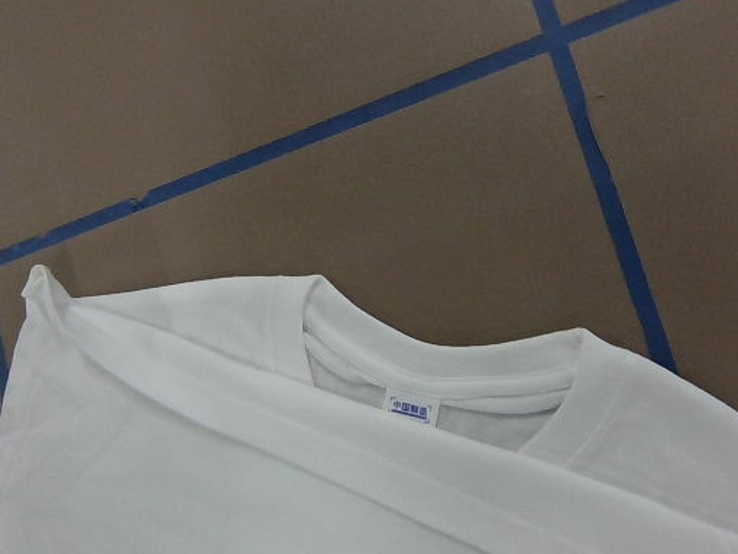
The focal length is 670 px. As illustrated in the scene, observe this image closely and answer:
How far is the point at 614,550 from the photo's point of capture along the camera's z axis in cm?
32.0

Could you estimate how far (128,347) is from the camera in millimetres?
403

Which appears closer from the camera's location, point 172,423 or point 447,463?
point 447,463

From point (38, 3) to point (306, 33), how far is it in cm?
19.7

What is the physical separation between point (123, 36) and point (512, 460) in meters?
0.346

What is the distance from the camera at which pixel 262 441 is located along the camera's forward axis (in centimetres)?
37.8

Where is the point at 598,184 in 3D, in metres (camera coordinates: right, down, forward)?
(0.117, -0.047, 0.339)

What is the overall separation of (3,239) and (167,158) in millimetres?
129

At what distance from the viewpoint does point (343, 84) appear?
0.381m

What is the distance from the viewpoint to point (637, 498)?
31.9cm

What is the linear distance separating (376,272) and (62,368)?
8.15 inches

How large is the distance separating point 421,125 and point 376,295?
0.319 feet

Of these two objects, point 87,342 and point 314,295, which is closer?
point 314,295

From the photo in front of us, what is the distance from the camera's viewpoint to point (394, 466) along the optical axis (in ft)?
1.163

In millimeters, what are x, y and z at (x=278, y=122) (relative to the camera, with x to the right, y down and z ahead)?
(-53, -91, 391)

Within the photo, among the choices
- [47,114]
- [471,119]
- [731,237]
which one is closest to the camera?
[731,237]

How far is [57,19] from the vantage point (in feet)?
1.444

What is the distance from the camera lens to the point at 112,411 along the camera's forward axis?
1.329ft

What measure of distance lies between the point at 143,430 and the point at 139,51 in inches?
9.23

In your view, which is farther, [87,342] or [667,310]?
[87,342]

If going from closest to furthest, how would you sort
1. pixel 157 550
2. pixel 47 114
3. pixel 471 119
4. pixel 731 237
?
pixel 731 237 → pixel 471 119 → pixel 157 550 → pixel 47 114

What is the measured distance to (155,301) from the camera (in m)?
0.402

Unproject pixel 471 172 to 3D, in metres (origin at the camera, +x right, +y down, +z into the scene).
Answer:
(0.055, -0.056, 0.358)
